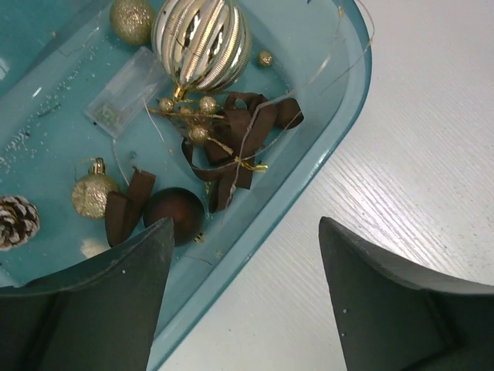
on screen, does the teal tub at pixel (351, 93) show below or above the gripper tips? Above
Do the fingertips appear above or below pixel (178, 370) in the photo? Above
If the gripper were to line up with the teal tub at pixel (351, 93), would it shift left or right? Right
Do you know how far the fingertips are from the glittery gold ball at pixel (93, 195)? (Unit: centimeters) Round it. 15 centimeters
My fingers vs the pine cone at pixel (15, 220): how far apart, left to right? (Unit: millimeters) 178 millimeters left
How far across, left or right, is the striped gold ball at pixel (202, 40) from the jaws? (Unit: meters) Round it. 0.03 meters left
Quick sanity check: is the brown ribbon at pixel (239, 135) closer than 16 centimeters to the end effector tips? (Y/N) Y
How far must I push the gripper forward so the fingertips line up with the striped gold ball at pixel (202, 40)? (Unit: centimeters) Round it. 13 centimeters
